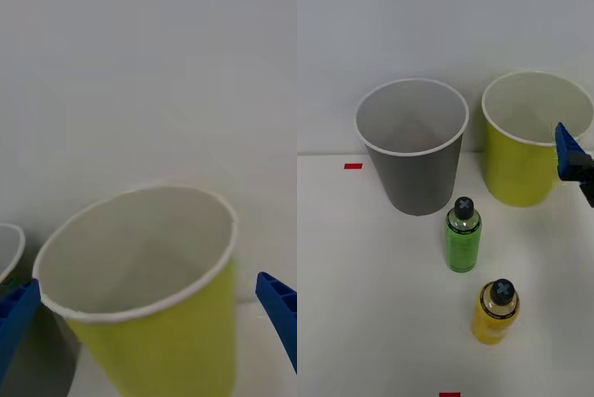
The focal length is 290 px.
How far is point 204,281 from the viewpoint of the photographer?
22.1 centimetres

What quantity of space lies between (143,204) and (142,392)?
0.21 metres

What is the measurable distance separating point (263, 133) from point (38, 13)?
26.4 cm

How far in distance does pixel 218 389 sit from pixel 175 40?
14.34 inches

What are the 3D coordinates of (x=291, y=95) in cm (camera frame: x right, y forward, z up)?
(14.7, 29.8, 10.5)

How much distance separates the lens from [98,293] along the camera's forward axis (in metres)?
0.38

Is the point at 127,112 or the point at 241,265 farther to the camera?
the point at 241,265

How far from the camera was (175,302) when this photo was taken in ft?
0.70

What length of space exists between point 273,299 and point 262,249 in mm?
301

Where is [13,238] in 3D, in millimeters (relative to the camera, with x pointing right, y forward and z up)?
(-178, 385, -53)

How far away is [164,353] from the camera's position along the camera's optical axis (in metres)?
0.25

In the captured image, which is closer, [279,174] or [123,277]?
[279,174]

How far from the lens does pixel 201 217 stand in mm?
354

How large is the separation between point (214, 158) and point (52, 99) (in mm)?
197

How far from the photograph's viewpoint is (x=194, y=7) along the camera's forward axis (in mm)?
272

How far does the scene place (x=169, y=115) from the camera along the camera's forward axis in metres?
0.32

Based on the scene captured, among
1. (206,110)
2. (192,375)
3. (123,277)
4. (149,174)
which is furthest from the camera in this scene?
(123,277)

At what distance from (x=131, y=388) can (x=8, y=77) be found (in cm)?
35.4

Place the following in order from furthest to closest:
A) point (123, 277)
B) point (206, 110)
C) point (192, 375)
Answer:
point (123, 277), point (206, 110), point (192, 375)

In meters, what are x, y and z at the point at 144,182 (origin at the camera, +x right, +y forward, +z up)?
(-0.005, 0.366, 0.020)

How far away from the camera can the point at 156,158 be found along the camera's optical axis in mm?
347

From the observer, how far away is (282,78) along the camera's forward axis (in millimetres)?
290

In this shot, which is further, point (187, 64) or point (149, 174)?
point (149, 174)
